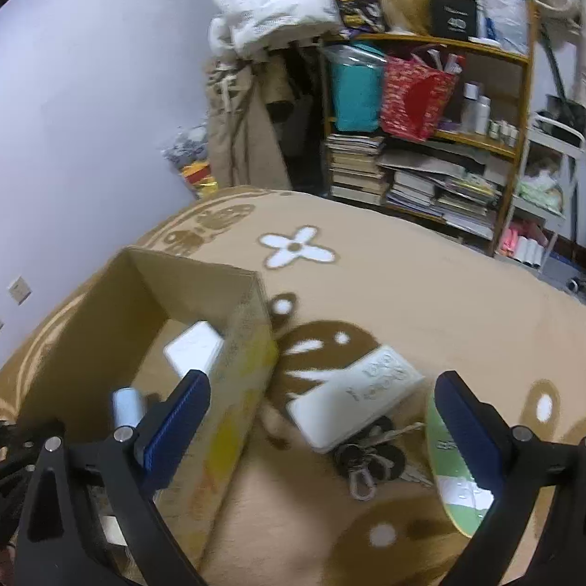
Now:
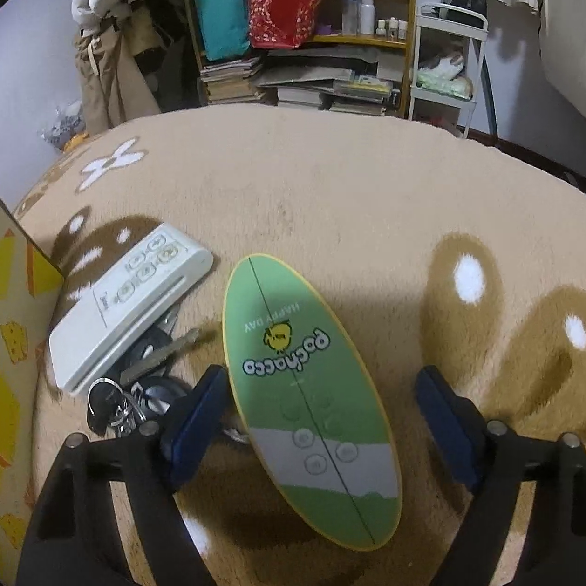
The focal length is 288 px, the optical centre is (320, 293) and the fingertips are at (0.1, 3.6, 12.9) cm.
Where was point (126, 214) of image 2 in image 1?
[338, 318]
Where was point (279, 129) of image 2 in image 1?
[446, 268]
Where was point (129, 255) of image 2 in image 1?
[365, 363]
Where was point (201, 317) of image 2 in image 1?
[412, 413]
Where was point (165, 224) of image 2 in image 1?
[388, 347]
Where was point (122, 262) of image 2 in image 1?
[358, 366]
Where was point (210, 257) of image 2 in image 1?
[422, 379]
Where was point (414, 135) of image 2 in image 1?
[531, 291]
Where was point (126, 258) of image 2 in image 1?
[362, 365]
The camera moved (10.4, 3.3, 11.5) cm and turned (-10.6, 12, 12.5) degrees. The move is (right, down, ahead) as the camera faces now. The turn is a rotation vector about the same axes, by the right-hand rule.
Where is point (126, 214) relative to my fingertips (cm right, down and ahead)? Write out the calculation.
In image 1: (338, 318)
Lens distortion: too large to triangulate
Depth by eye ≈ 17.6 cm
Right of the camera ≈ -14.8 cm
Down from the camera ≈ -6.0 cm
From the fingertips = (right, down, depth) - fingertips = (-14.8, -6.0, 17.6) - (0.1, 3.6, 12.9) = (-14.9, -9.6, 4.7) cm
Is that point where the fingertips would close? no
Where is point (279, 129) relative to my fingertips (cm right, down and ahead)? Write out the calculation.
In image 1: (446, 268)
Lens distortion: too large to triangulate
Depth by eye ≈ 23.3 cm
Right of the camera ≈ -3.8 cm
Down from the camera ≈ -15.1 cm
From the fingertips = (right, down, depth) - fingertips = (-3.8, -15.1, 23.3) - (0.1, 3.6, 12.9) = (-3.9, -18.7, 10.4) cm
Is that point where the fingertips would close? no
